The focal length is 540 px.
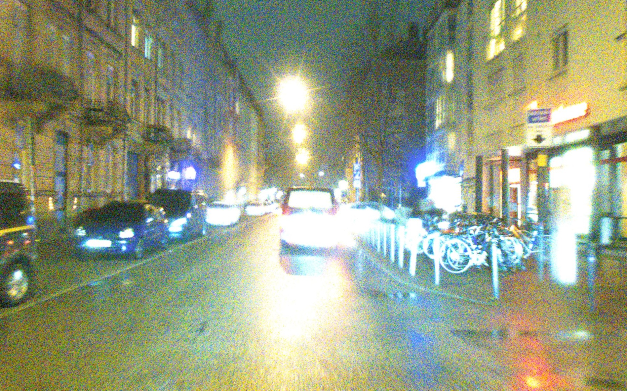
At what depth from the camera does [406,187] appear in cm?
5682

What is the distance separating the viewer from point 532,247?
1246 centimetres

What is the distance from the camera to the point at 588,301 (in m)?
8.26

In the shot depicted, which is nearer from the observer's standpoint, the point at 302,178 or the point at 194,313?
the point at 194,313

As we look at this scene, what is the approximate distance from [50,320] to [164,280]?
335 cm

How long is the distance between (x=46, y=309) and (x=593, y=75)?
524 inches

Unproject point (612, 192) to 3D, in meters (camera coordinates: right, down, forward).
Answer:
(8.93, -0.09, 16.11)

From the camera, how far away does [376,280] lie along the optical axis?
36.0 ft

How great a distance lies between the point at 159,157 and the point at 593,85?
2436 cm

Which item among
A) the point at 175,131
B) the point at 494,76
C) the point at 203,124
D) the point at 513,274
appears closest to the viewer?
the point at 513,274

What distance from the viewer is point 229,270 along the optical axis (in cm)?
1236

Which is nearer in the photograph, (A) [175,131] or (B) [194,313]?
(B) [194,313]

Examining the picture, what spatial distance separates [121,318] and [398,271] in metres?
6.69

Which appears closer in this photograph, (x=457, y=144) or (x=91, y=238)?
(x=91, y=238)

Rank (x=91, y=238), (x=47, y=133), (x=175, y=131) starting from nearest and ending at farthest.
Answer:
(x=91, y=238)
(x=47, y=133)
(x=175, y=131)

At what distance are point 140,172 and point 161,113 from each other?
5.17 metres

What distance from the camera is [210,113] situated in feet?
167

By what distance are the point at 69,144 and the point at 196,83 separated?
2519 centimetres

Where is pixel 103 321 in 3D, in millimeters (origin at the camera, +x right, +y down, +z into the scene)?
(-2730, 1565, 7078)

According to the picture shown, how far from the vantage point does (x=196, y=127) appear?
148 feet

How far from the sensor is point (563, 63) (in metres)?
15.7

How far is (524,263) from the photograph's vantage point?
1227 centimetres

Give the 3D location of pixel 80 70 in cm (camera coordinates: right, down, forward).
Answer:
(-921, -470, 2156)
